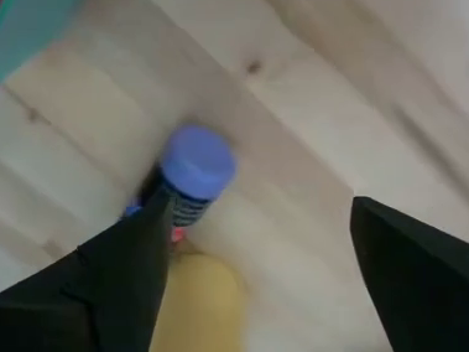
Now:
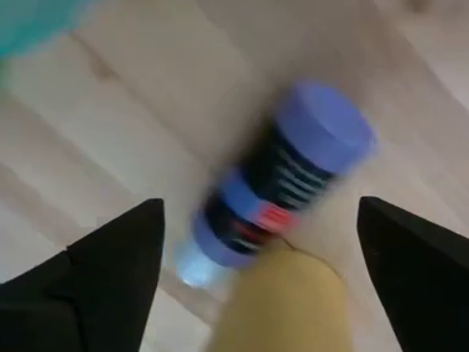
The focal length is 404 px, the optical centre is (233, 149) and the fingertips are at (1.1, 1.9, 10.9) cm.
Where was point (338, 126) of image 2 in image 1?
[207, 166]
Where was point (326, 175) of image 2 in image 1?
[203, 201]
